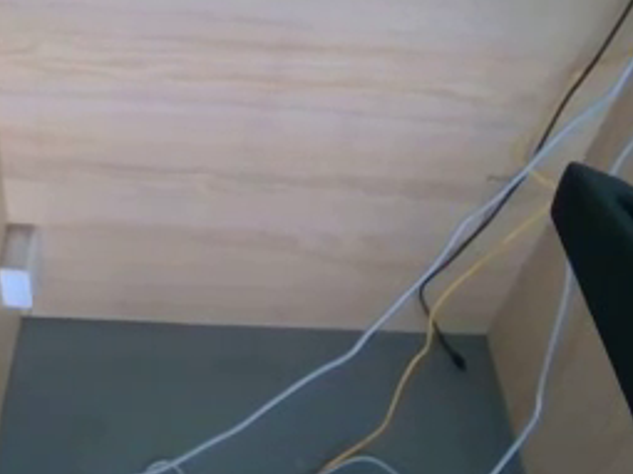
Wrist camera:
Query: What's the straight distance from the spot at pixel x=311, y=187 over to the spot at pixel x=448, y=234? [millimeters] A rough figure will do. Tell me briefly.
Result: Approximately 214 millimetres.
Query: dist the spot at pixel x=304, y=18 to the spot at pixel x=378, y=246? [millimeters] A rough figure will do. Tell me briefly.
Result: Around 384 millimetres, point to point.
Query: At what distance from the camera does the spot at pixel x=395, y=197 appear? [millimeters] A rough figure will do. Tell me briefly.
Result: About 1143 millimetres from the camera.
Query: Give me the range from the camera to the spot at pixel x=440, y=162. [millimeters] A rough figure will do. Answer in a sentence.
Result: It's 1107 millimetres away.
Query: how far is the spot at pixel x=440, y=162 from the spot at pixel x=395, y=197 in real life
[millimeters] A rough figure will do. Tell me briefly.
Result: Best guess: 76 millimetres.
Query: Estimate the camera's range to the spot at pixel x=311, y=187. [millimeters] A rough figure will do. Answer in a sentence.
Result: I'd estimate 1109 millimetres.
